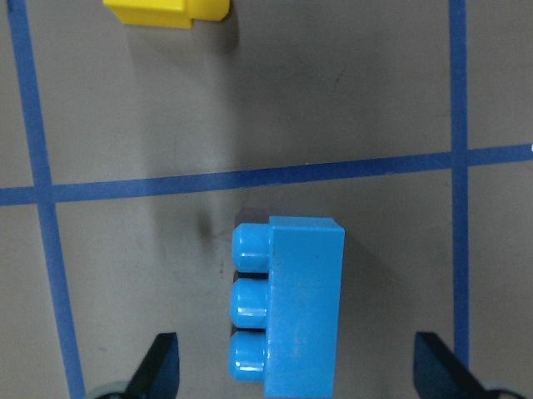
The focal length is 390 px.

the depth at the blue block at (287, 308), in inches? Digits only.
7.7
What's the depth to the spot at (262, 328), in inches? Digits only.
8.5
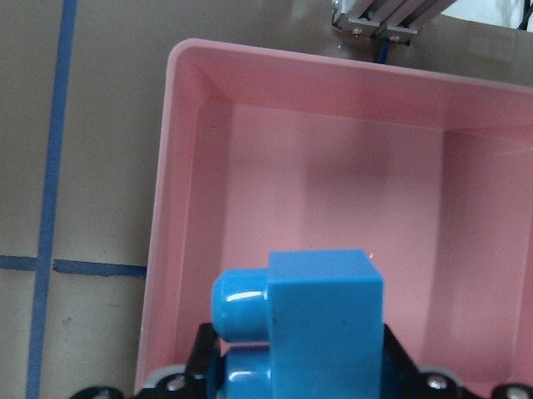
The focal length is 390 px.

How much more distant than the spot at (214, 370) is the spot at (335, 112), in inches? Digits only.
6.8
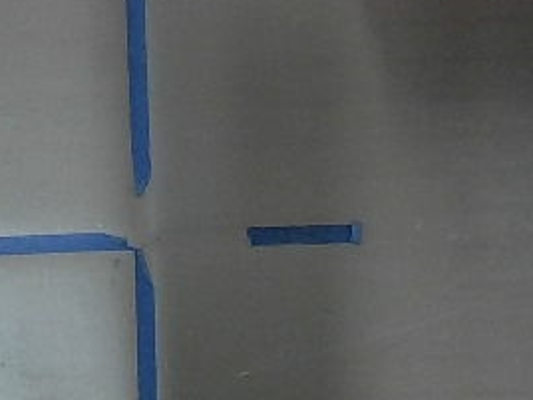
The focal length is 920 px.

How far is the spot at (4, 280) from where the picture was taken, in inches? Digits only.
19.0
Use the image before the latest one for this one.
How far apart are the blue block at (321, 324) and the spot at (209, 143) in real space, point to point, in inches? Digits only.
8.3
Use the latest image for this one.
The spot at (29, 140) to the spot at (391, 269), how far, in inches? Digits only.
8.1
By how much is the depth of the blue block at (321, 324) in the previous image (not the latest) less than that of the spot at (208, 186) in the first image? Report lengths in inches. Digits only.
3.6
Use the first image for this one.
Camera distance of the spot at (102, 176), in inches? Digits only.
8.4
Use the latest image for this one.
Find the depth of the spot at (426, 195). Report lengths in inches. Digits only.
20.2
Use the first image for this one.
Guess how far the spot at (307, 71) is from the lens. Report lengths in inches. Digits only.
8.3
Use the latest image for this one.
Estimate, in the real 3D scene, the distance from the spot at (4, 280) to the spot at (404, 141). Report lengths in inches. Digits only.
8.9
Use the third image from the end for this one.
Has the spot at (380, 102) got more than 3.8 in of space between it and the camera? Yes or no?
yes
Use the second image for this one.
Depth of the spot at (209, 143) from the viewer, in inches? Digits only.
12.1
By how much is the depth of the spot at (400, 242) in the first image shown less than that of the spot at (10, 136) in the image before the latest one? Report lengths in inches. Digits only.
2.5
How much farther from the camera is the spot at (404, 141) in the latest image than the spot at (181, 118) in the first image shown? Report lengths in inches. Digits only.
11.7
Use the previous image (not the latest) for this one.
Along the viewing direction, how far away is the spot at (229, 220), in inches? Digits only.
12.3
